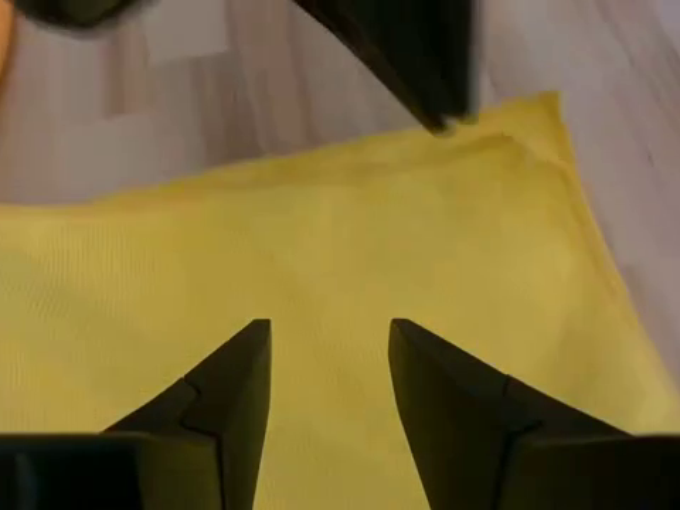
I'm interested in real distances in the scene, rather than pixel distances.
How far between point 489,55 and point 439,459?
21.0cm

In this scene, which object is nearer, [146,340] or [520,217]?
[146,340]

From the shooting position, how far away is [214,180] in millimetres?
204

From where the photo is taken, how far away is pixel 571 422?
0.211ft

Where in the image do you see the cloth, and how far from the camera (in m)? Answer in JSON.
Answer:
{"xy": [268, 242], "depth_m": 0.197}

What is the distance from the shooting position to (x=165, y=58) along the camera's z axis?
0.734 ft

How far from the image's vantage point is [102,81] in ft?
0.714

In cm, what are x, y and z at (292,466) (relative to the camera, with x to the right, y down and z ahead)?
(-1.8, 7.9, 17.0)

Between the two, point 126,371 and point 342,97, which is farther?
point 342,97

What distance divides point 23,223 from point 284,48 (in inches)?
5.85

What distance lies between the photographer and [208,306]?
0.187 meters

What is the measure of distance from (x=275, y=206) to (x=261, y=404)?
0.417ft

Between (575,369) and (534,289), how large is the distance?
0.034 metres

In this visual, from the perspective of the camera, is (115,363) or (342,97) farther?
(342,97)

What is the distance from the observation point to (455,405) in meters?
0.076

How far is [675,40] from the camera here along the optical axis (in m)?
0.242

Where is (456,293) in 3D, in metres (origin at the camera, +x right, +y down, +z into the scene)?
(0.047, 0.016, 0.195)

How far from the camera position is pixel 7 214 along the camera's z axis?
191mm
